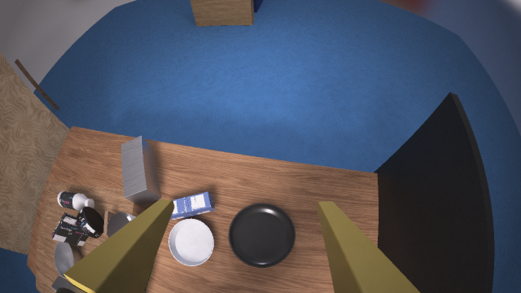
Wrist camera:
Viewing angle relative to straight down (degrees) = 29
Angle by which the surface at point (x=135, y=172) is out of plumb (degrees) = 90
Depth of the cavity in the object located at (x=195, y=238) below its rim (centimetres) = 1.8
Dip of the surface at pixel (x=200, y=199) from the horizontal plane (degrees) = 0
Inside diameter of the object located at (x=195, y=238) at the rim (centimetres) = 10.2
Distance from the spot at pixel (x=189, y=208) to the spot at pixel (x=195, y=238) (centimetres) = 7.2
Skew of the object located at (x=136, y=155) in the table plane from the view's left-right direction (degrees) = 67
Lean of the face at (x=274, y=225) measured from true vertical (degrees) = 90
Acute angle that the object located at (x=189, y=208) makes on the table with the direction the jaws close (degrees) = 16
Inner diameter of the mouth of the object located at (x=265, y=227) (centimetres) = 13.3
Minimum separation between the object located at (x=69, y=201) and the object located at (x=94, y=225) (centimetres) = 0.9
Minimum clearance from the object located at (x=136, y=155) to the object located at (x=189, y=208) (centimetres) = 3.5
